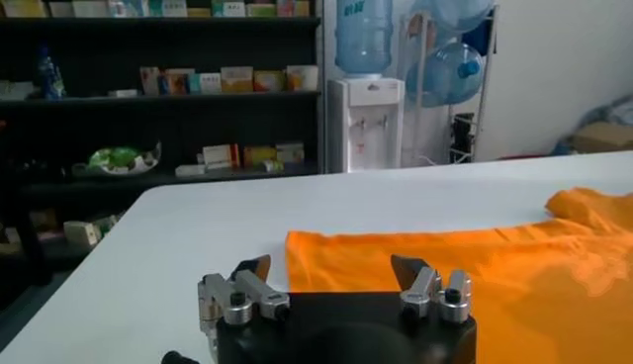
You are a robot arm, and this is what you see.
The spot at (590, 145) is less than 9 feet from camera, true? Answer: yes
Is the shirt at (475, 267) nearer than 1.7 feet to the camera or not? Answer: yes
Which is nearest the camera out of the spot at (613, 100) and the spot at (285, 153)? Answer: the spot at (285, 153)
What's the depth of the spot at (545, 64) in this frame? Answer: 6 feet
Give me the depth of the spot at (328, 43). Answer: 5 feet
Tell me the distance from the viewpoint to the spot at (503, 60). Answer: 6 feet
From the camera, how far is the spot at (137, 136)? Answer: 5 feet
